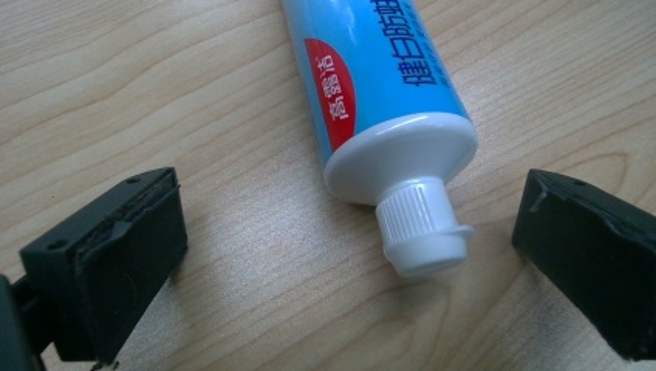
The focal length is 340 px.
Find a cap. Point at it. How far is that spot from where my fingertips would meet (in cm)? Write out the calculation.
Where the fingertips would meet: pixel (358, 191), depth ≈ 11.2 cm
Cap: pixel (424, 237), depth ≈ 6.9 cm
Ahead = object depth - fingertip depth = 6.9 - 11.2 = -4.3 cm
Right of the fingertips ≈ 1.0 cm
Down from the fingertips ≈ 0.9 cm
Distance = √(ahead² + right² + down²) = √((-4.3)² + 1.0² + 0.9²) = 4.5 cm
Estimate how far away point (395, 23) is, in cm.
8.2
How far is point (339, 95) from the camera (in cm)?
7.7
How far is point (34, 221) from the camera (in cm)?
9.7
